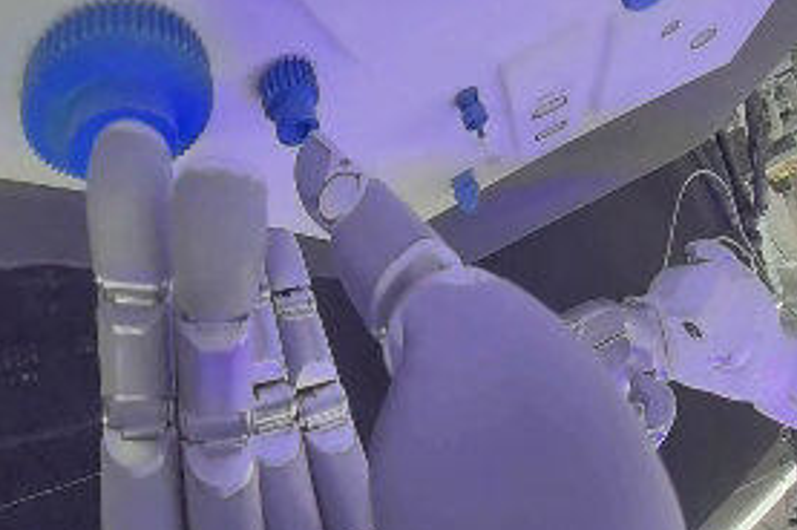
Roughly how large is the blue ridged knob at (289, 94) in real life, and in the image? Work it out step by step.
Real span ≈ 2.7 cm
Edge pixels: (289, 56), (289, 145)
Span in the image = 145 - 56 = 89 px
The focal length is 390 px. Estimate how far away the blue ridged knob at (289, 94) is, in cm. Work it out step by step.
Depth = focal length * real span / span in the image = 390 * 2.7 / 89 = 11.8 cm
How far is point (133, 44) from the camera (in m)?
0.079
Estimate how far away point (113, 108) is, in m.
0.085
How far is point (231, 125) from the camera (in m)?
0.144
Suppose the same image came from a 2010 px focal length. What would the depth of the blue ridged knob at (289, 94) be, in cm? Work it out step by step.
Depth = focal length * real span / span in the image = 2010 * 2.7 / 89 = 61.0 cm
